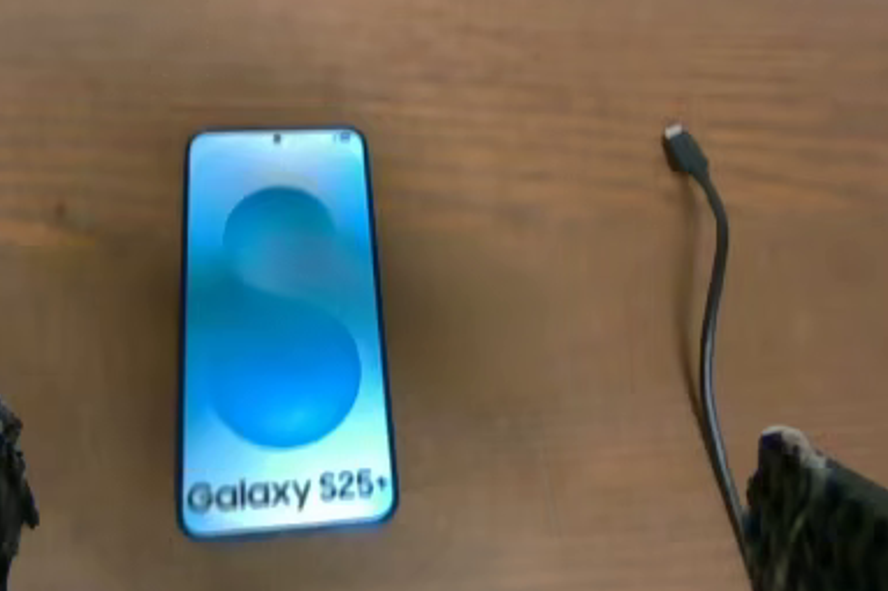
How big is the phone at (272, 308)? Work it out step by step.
True size ≈ 15.7 cm
Edge pixels: (259, 130), (290, 530)
Apparent size = √((290 - 259)² + (530 - 130)²) = 401 px
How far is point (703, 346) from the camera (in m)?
0.312
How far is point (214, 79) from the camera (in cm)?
33.7
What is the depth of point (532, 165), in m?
0.340
